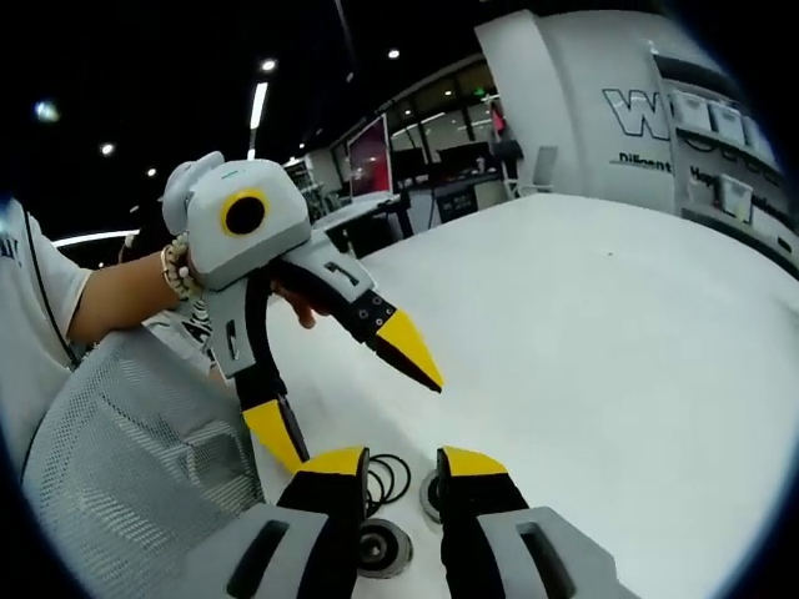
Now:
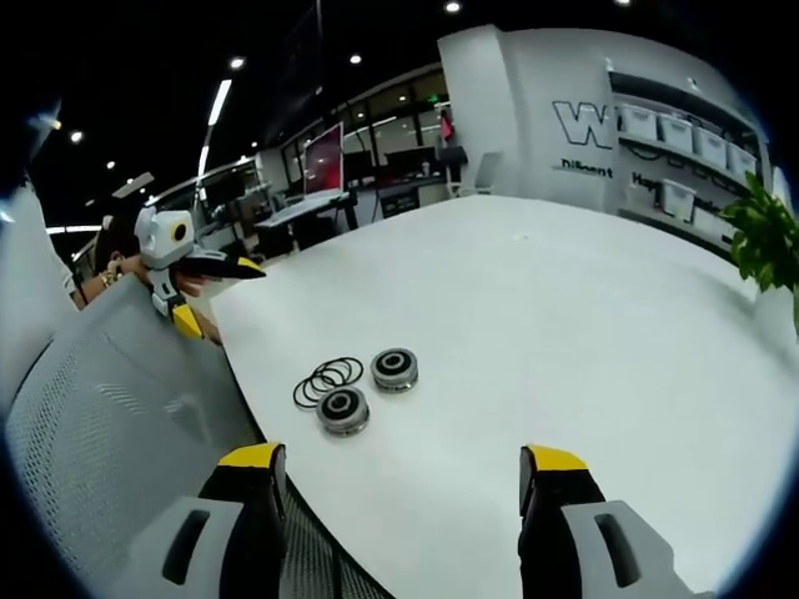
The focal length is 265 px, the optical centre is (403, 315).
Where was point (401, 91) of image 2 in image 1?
[446, 86]
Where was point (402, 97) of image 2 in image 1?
[448, 92]
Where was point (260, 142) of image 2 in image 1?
[305, 143]
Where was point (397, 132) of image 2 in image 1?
[447, 128]
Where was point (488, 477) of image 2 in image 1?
out of view
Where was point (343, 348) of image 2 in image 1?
[386, 435]
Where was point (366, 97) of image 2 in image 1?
[410, 94]
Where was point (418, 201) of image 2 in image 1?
[475, 200]
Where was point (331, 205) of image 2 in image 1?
[381, 209]
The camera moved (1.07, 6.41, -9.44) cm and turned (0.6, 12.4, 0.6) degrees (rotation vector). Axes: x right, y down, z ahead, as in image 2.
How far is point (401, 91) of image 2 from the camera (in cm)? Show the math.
In image 1: (446, 86)
Lens distortion: too large to triangulate
Estimated depth: about 263.2 cm
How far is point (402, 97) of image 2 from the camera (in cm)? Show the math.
In image 1: (448, 92)
Lens distortion: too large to triangulate
Estimated depth: about 268.2 cm
